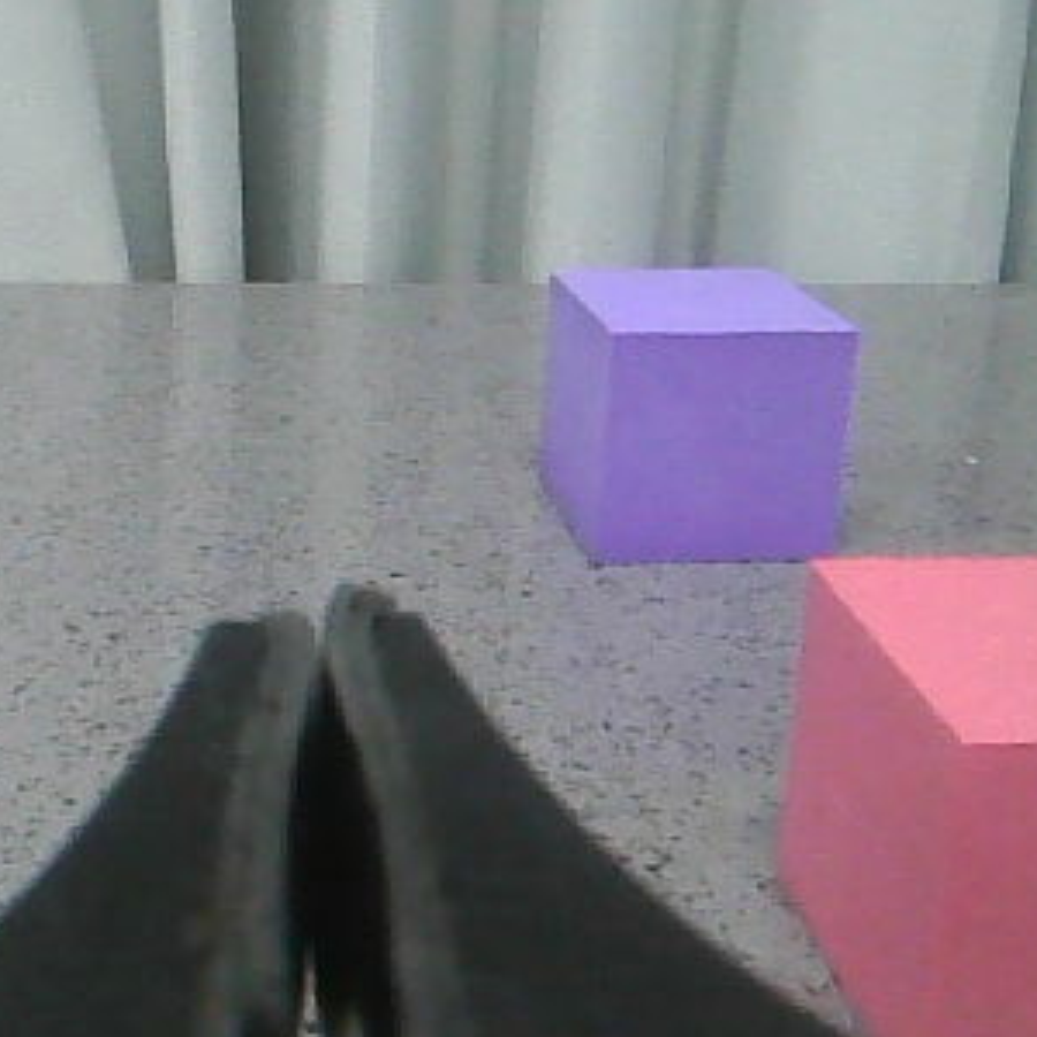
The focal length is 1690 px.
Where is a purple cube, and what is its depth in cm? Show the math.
Position in the image: (696, 378)
Edges: (547, 416), (848, 416)
Apparent size = 848 − 547 = 301 px
Actual size ≈ 7.6 cm
Depth = focal length × actual size ÷ apparent size = 1690 × 7.6 ÷ 301 = 42.7 cm
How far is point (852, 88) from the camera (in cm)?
67.7
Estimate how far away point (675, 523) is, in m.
0.416
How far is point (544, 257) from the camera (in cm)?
69.0
